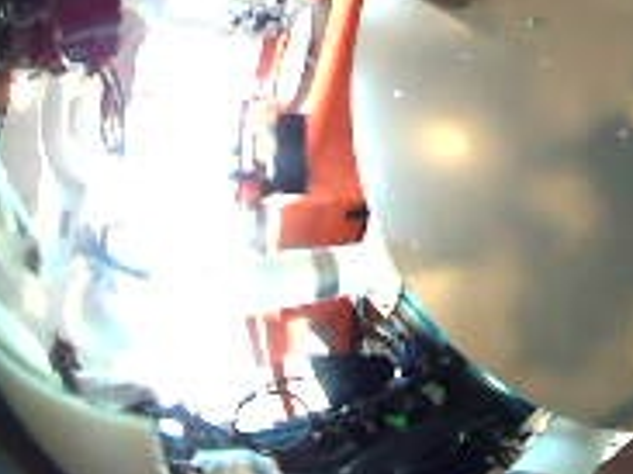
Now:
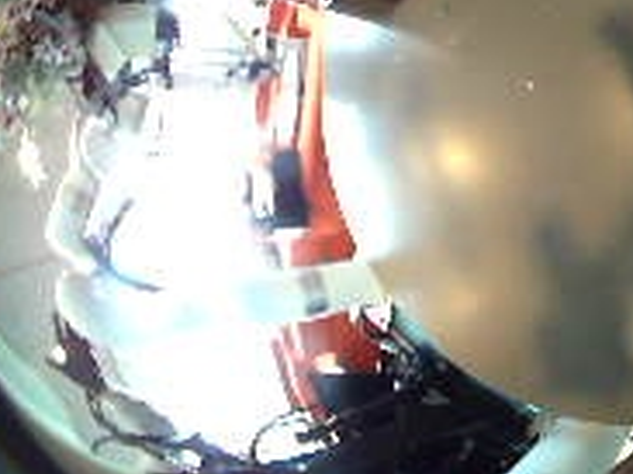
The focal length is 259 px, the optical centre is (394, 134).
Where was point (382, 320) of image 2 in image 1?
[385, 305]
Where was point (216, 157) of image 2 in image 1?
[210, 105]
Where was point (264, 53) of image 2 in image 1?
[273, 5]
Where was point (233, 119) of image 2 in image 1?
[234, 69]
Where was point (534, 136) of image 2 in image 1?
[607, 172]
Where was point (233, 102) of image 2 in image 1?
[235, 51]
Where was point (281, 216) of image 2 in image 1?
[279, 179]
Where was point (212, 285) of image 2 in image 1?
[221, 257]
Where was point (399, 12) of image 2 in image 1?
[475, 5]
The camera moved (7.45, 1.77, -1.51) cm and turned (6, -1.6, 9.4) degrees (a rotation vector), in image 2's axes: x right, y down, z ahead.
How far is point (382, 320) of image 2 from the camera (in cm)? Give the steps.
Match in image 1: (385, 305)
Lens distortion: too large to triangulate
Depth ≈ 45.4 cm
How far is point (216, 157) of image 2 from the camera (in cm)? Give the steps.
Match in image 1: (210, 105)
Lens distortion: too large to triangulate
Depth ≈ 425.3 cm
